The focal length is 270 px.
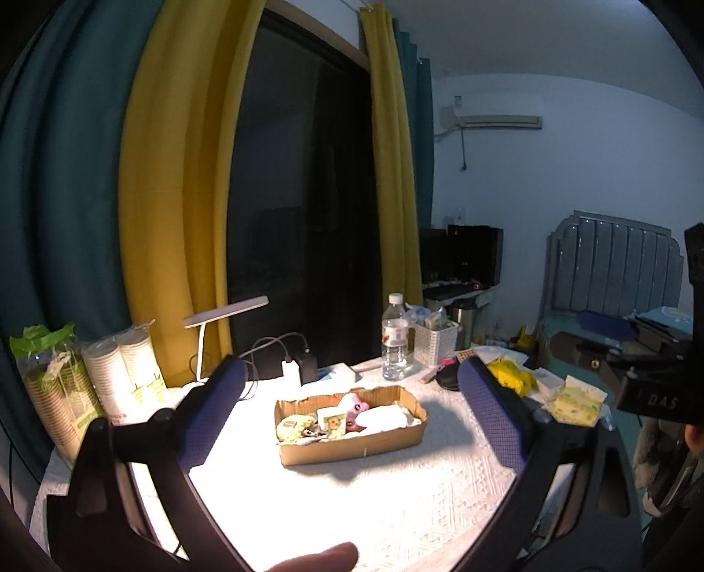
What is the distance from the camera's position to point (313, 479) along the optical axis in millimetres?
354

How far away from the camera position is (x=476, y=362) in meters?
0.102

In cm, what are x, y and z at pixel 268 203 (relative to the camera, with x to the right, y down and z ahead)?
(-30.4, -30.5, 94.1)

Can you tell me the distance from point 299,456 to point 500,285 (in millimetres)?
2237

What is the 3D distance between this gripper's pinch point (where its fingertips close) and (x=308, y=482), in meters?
0.363

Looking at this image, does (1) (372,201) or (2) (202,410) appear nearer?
(2) (202,410)

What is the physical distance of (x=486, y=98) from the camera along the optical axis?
5.748 feet

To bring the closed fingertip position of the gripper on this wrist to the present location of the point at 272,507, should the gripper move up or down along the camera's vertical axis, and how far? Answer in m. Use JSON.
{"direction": "down", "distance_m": 0.295}

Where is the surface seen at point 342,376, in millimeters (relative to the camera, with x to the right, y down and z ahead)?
(-19, 230, 654)

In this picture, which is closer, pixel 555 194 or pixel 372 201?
pixel 372 201

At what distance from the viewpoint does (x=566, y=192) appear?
159.9cm

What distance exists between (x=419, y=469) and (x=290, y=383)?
0.342m

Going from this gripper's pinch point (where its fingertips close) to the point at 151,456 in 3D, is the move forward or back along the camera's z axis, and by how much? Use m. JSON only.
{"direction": "back", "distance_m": 0.083}

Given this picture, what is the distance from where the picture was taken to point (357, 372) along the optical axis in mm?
717

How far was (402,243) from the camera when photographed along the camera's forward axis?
125.7 centimetres

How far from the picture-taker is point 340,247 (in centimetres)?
128.0

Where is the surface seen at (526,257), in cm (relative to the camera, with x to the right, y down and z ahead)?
(149.2, -23.5, 192.7)

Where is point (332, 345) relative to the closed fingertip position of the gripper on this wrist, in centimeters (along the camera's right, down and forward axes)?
(-8.0, 25.4, 113.0)

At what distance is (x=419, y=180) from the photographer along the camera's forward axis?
1.720m

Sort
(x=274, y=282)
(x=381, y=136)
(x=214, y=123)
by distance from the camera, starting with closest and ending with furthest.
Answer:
(x=214, y=123) → (x=274, y=282) → (x=381, y=136)

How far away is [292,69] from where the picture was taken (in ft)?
2.927

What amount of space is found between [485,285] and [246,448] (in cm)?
193.3

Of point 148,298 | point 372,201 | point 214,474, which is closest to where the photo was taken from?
point 214,474

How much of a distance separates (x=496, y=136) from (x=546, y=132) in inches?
19.41

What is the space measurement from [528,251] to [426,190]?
1046 mm

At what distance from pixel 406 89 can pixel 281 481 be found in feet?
6.541

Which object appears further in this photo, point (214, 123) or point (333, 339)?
point (333, 339)
